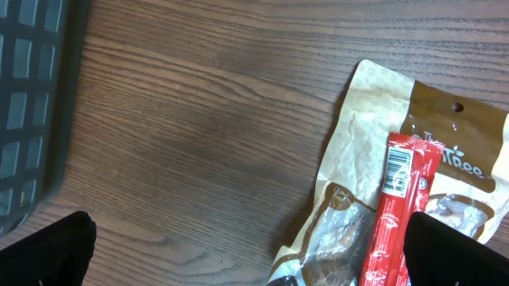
Question: How far into the scene is the packet at x=484, y=176, counting from the camera? (Unit: centimeters) Number only.
Answer: 20.4

Question: Relative to the gripper, how far over to the left or right is the packet at x=484, y=176? (Unit: centimeters)
Answer: right 16.9

